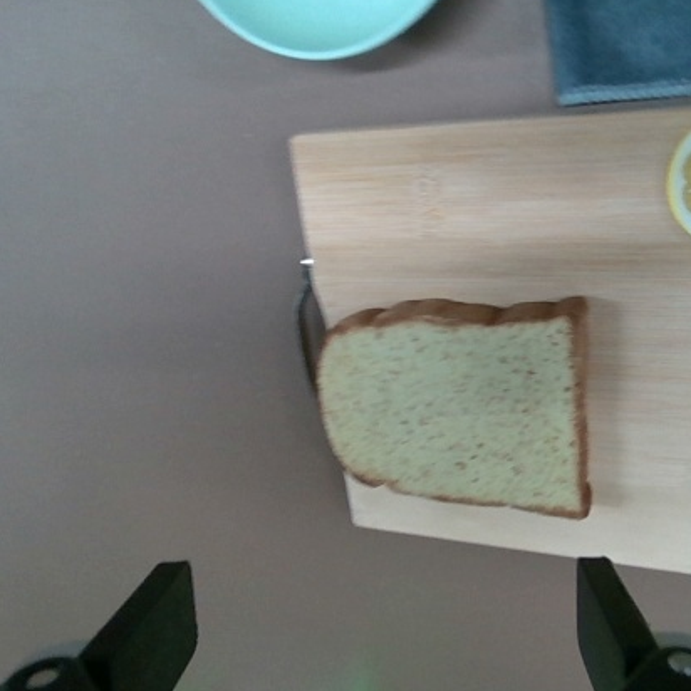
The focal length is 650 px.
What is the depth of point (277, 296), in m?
0.370
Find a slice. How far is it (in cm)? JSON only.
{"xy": [453, 403], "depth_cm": 32.9}
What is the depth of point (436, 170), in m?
0.302
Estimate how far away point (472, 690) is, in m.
0.447
